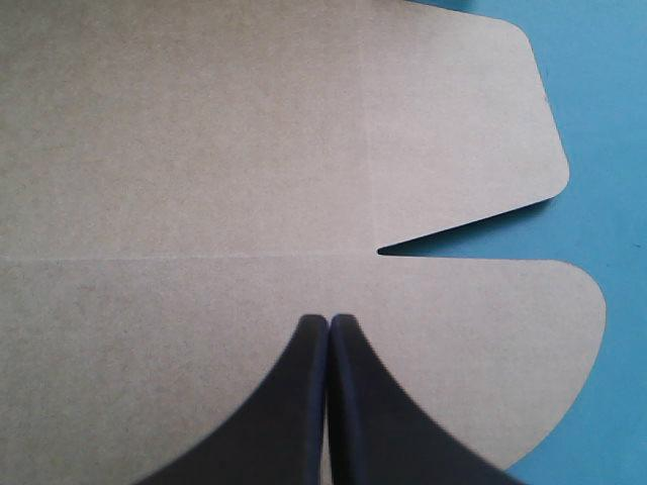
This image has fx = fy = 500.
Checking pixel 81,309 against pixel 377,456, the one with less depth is pixel 377,456.
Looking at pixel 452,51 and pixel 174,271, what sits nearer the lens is pixel 174,271.
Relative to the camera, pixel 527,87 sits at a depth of 0.275m.
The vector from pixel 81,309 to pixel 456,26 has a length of 0.242m.
